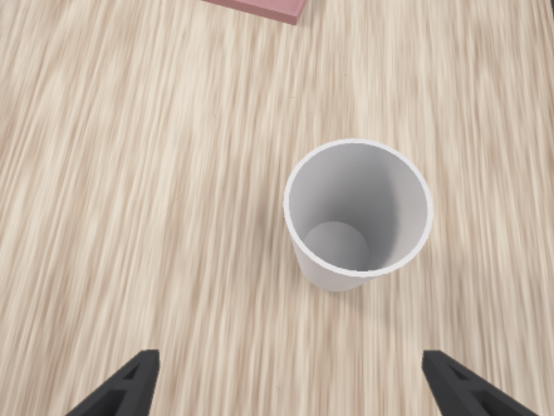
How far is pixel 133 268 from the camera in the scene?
1.215 feet

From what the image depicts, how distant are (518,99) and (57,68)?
429 mm

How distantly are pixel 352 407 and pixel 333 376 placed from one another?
0.079 feet

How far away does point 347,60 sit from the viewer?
440 mm

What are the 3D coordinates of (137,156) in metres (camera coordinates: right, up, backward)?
(-0.124, 0.046, -0.405)

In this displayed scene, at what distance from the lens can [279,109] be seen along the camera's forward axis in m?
0.422

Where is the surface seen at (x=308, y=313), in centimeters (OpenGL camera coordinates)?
(2.4, -8.1, -35.8)

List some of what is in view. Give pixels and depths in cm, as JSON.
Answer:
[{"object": "cup", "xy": [356, 213], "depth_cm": 35.8}]

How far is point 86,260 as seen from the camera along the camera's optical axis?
372mm

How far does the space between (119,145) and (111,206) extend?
59mm

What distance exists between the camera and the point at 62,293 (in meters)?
0.363

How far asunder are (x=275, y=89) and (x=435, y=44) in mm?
158

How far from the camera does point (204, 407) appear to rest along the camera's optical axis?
33.5cm

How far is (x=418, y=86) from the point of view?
0.430 meters

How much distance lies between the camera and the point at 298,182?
11.30 inches
